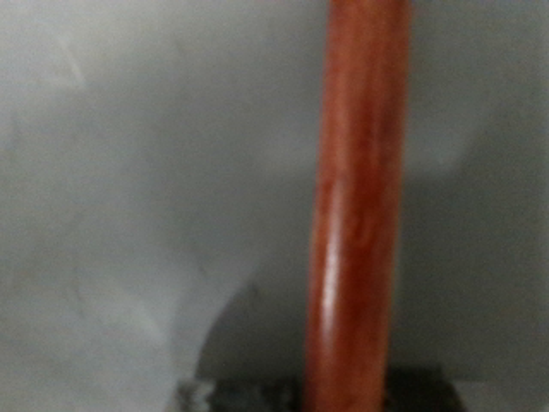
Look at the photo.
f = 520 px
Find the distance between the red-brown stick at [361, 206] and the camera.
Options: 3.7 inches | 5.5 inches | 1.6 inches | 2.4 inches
2.4 inches
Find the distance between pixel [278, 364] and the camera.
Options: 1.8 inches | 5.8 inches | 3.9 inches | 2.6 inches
2.6 inches
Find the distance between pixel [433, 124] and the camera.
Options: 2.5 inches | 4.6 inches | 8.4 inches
2.5 inches
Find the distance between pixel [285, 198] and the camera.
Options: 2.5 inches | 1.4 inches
2.5 inches
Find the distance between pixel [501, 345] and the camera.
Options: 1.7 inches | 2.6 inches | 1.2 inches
2.6 inches
